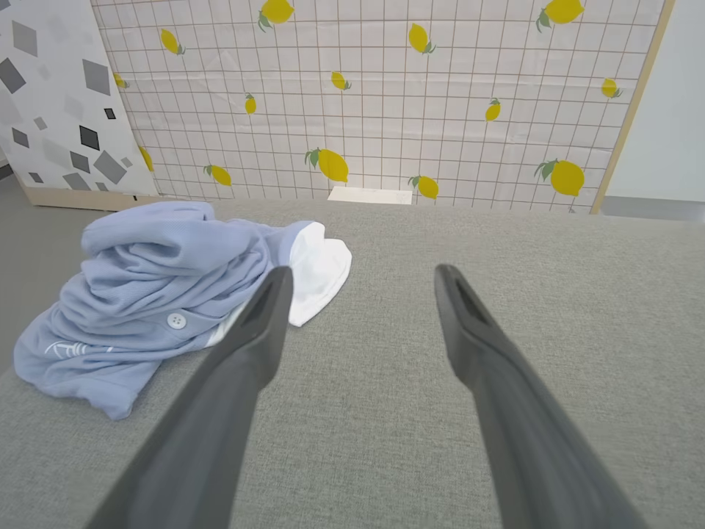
Tell which is farther away: the point at x=567, y=318 or the point at x=552, y=128. The point at x=552, y=128.
Kindly provide the distance between the point at x=253, y=71 and the point at x=358, y=401. 0.846 metres.
Is the point at x=253, y=71 less than 0.33 metres out from the lens? Nope.
